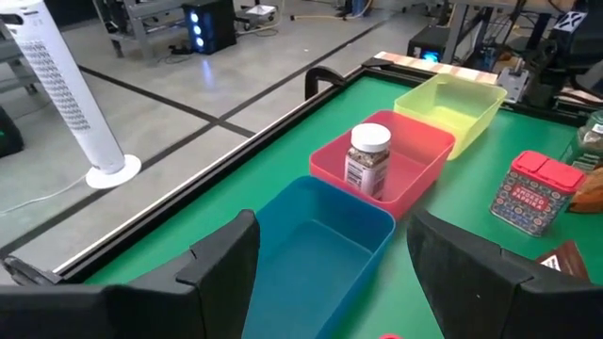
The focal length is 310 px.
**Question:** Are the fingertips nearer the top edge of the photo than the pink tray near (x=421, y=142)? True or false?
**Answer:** False.

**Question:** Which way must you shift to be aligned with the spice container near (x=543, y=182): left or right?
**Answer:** Right.

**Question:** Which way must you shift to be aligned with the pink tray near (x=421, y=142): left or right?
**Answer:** Right.

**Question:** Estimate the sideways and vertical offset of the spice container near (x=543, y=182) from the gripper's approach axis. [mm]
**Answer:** Right 279 mm and down 80 mm.

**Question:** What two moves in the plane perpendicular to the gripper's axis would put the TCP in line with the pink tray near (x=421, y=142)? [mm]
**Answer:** Right 183 mm and down 70 mm.

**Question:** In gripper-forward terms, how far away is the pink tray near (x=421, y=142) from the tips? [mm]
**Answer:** 399 mm.

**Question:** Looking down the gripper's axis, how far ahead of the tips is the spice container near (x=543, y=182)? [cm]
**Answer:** 24.6 cm.

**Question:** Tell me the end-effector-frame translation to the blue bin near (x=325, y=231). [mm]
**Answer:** Right 17 mm, down 158 mm and forward 264 mm.

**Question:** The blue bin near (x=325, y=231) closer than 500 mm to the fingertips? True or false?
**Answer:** True.

